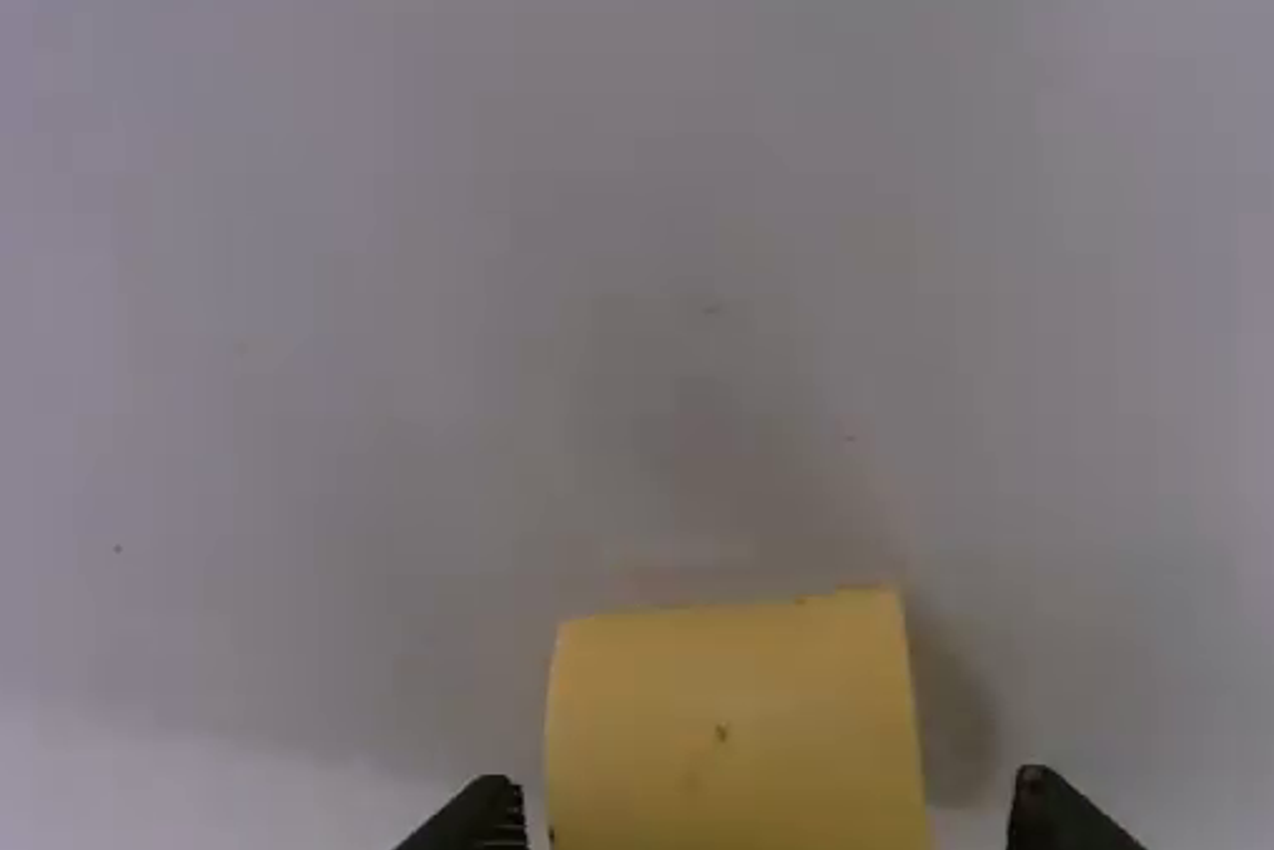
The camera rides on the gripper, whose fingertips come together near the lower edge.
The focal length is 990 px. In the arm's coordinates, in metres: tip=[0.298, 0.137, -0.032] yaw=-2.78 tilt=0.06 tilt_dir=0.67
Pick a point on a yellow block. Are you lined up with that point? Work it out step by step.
Yellow block: at (741, 841)
Where the gripper would land: (765, 826)
Offset right in the picture ≈ -0.001 m
Offset up in the picture ≈ 0.012 m
Picture right, in the arm's axes = (cos(yaw), sin(yaw)) = (cos(-2.78), sin(-2.78)) = (-0.935, -0.354)
Picture up, in the arm's axes = (-sin(yaw), cos(yaw)) = (0.354, -0.935)
Move = offset right · picture right + offset up · picture up = -0.001 · (-0.935, -0.354) + 0.012 · (0.354, -0.935) = (0.005, -0.011) m
New position = tip + move = (0.298, 0.137) + (0.005, -0.011) = (0.303, 0.126) m
Length of the move = √(0.005² + (-0.011)²) = 0.012 m
Lined up (within 0.02 m)? 0.012 < 0.02, so yes
